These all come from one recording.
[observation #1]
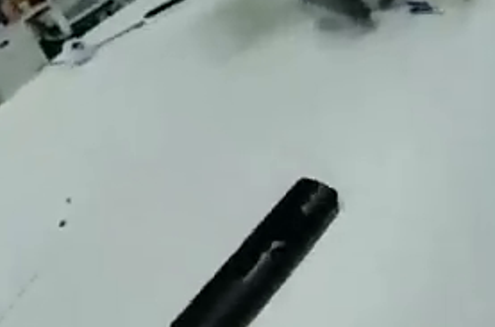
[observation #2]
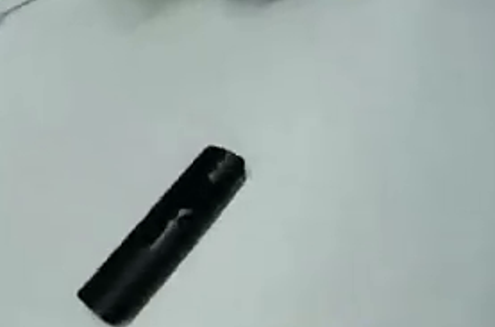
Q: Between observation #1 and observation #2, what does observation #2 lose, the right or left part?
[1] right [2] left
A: [2] left
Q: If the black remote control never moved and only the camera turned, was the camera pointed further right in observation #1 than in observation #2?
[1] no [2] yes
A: [1] no
